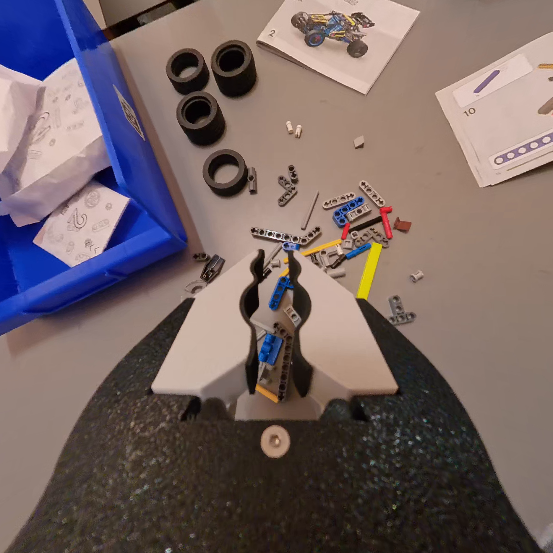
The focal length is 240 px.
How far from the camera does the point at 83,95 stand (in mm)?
226

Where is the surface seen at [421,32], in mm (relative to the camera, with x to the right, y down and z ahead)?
(147, -245, 241)

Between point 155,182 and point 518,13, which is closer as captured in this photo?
point 155,182

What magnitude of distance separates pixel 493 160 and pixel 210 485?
298 mm

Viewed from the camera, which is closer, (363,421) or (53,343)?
(363,421)

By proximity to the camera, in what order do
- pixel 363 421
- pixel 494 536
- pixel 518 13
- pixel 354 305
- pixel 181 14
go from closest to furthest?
pixel 494 536, pixel 363 421, pixel 354 305, pixel 518 13, pixel 181 14

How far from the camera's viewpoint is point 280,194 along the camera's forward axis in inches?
9.23

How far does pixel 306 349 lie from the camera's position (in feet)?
0.24

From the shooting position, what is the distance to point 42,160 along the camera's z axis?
21.9 centimetres

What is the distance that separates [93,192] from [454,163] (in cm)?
35.0

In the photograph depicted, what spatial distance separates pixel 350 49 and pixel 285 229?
0.20 m

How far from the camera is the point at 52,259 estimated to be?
25.0 centimetres

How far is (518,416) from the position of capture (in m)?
0.18

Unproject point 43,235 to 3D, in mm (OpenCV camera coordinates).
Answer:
(-242, -42, 250)

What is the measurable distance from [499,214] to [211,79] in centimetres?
31.6

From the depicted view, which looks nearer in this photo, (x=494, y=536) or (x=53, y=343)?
(x=494, y=536)

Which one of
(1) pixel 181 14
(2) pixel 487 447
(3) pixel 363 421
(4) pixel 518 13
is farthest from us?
(1) pixel 181 14

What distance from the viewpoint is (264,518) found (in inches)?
1.57

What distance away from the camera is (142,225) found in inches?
9.62

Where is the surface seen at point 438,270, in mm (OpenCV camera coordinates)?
(142, -4, 207)

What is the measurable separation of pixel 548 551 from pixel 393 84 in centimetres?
42.1

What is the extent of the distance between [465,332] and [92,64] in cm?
35.2

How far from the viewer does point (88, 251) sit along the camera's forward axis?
0.767 ft
